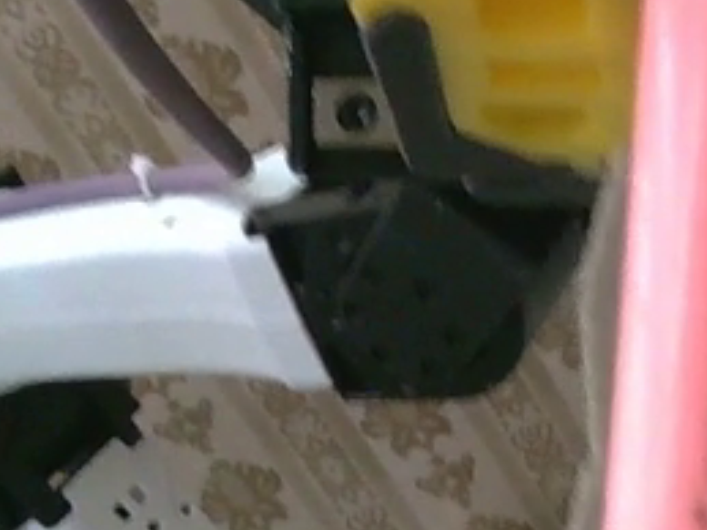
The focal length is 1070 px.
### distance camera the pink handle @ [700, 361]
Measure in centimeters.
6.0 cm

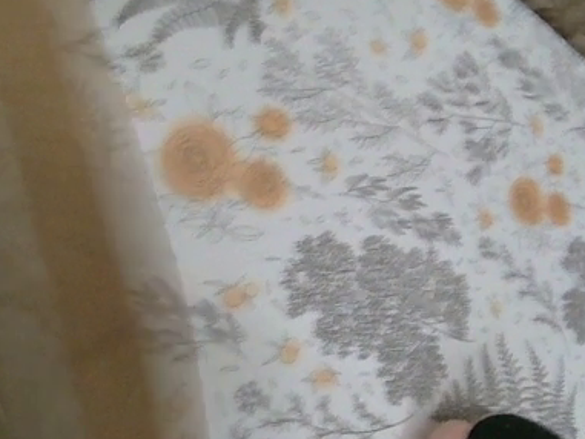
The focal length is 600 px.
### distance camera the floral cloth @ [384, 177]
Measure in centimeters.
40.5 cm

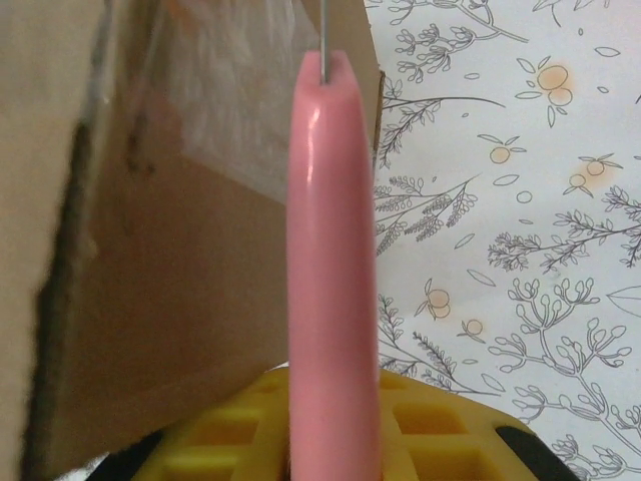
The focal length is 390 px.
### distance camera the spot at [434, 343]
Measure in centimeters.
18.5 cm

